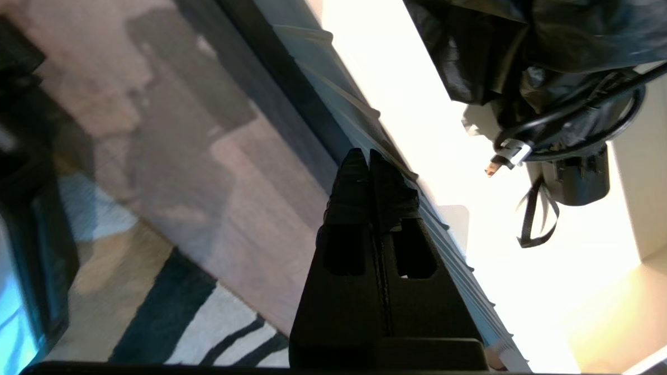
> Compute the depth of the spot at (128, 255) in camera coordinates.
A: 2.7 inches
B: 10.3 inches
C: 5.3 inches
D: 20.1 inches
D
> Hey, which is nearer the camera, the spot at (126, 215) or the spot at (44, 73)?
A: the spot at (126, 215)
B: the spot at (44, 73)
B
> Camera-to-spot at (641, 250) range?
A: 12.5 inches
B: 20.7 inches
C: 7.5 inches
A
